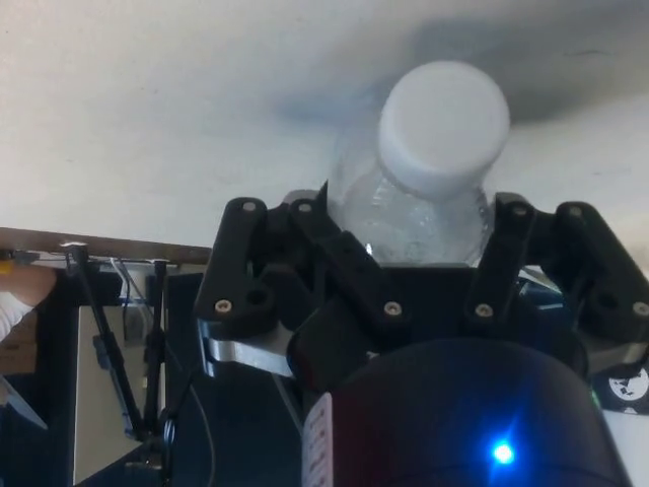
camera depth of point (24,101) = 238 millimeters
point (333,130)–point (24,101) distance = 121 millimeters
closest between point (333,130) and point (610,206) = Point (333,130)
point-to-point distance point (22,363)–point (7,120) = 3027 millimeters
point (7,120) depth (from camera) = 261 millimeters
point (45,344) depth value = 3057 millimeters
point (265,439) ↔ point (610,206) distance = 1522 millimeters
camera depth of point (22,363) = 2934 millimeters
